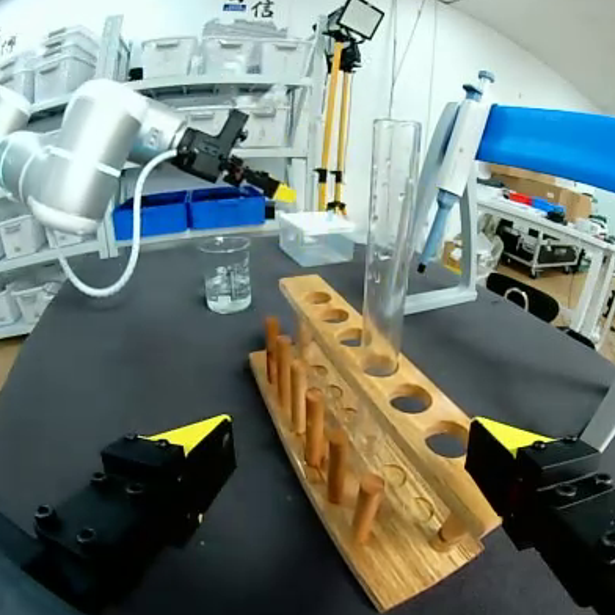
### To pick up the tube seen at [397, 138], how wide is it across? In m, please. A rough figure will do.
About 0.02 m.

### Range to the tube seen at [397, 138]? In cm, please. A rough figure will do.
About 12 cm.

